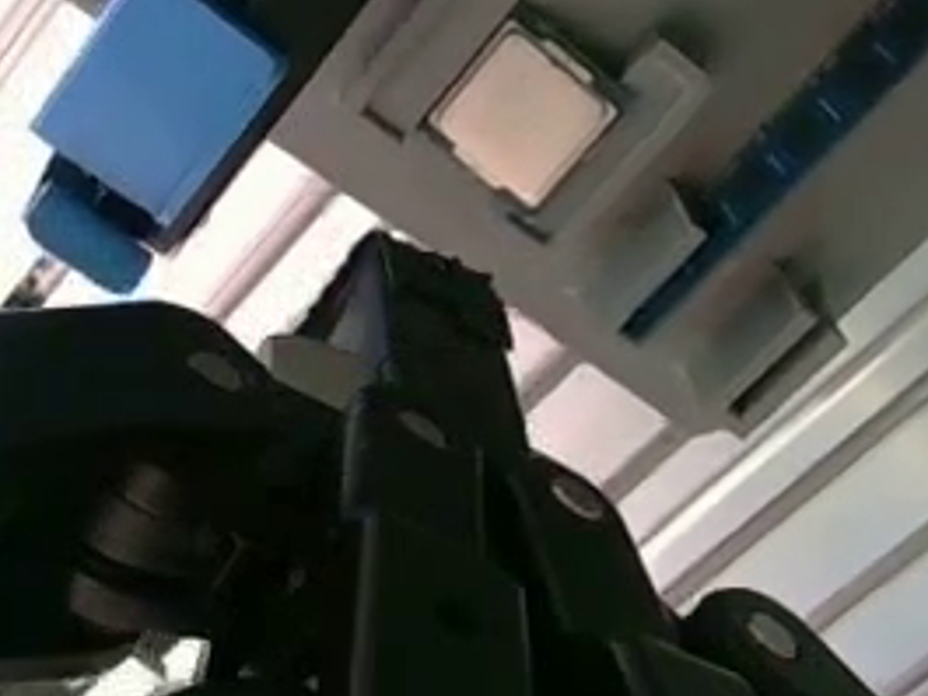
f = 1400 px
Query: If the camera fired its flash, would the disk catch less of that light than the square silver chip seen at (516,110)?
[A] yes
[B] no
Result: [B] no
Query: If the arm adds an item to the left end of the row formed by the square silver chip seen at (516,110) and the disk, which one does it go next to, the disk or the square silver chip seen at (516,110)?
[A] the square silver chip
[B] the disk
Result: [B] the disk
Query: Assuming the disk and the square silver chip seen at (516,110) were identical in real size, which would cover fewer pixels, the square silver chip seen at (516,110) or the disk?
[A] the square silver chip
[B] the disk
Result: [A] the square silver chip
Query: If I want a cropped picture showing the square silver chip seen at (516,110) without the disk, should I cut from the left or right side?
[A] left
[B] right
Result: [A] left
